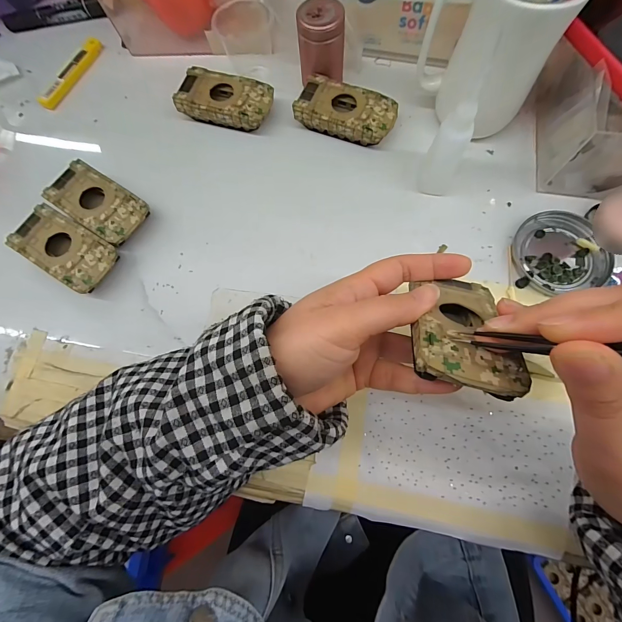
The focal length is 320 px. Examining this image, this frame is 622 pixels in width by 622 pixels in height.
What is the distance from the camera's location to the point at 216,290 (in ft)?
0.952

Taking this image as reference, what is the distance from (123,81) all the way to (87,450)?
1.320 feet

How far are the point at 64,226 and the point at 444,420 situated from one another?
36.5 centimetres

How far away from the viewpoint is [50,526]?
0.178 m

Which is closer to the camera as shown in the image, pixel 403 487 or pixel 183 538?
pixel 403 487

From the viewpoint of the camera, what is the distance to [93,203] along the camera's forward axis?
11.59 inches

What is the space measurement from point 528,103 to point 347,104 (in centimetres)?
18.9

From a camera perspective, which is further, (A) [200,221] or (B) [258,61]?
(B) [258,61]

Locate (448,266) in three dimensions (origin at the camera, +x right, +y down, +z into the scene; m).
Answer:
(0.085, -0.027, 0.197)

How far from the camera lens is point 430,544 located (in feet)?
1.218

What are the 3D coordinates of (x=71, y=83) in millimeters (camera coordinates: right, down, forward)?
(-275, -261, 365)

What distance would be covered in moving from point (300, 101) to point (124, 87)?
21.8 cm

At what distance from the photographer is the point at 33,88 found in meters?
0.372

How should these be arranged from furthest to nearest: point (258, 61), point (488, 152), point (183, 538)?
point (183, 538) > point (258, 61) > point (488, 152)

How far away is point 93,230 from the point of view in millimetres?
285

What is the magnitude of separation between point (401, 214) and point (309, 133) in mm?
131

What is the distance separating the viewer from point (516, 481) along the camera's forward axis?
0.234m

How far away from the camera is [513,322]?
0.135m

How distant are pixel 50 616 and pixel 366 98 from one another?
44.7 cm

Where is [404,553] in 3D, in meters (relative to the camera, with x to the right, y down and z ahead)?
(0.095, 0.246, 0.323)

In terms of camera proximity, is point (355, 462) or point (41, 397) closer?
point (355, 462)

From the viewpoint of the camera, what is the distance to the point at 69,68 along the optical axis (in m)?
0.364

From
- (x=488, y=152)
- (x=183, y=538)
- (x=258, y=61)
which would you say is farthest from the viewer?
(x=183, y=538)
